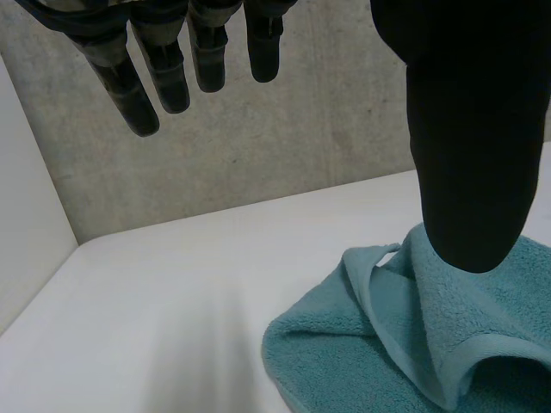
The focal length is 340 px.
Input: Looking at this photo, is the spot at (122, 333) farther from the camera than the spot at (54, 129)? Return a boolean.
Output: False
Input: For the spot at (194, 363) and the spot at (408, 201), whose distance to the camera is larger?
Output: The spot at (408, 201).
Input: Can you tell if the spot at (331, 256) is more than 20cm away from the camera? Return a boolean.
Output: True
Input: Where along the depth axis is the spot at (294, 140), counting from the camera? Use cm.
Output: 72.8cm.
